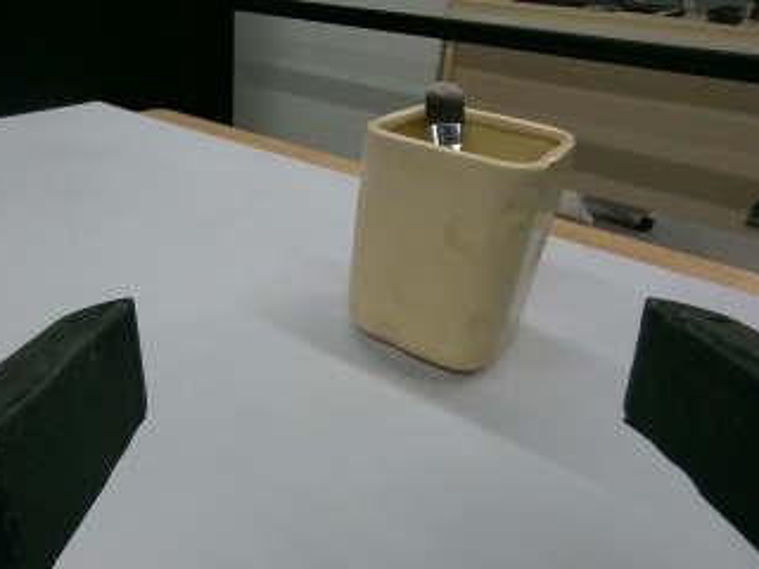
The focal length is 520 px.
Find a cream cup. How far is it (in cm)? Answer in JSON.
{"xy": [454, 238], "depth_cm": 21.4}
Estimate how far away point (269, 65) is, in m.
1.743
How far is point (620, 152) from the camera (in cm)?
126.1
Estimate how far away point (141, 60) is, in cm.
146.3
